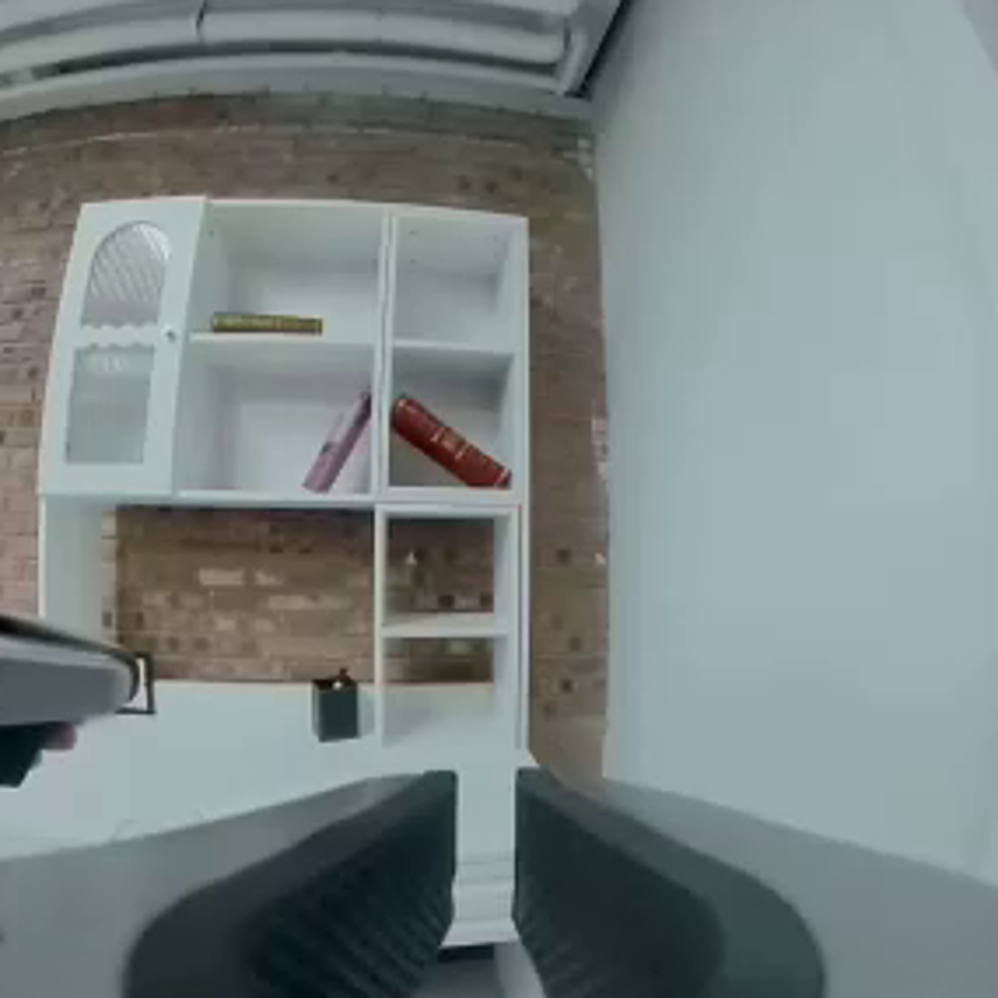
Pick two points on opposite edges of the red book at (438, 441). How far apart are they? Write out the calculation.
Physical size: about 27.0 cm
Opposite edges: (392, 407), (499, 486)
Size in the image = sqrt((499 - 392)^2 + (486 - 407)^2) = 133 px
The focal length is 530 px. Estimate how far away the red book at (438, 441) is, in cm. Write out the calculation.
Distance from the camera = focal length * physical size / size in the image = 530 * 27.0 / 133 = 107.6 cm
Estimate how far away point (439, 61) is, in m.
1.198
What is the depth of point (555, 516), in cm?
139.6
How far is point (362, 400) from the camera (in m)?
1.025
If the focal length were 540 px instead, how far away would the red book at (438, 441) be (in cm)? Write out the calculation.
Distance from the camera = focal length * physical size / size in the image = 540 * 27.0 / 133 = 109.6 cm
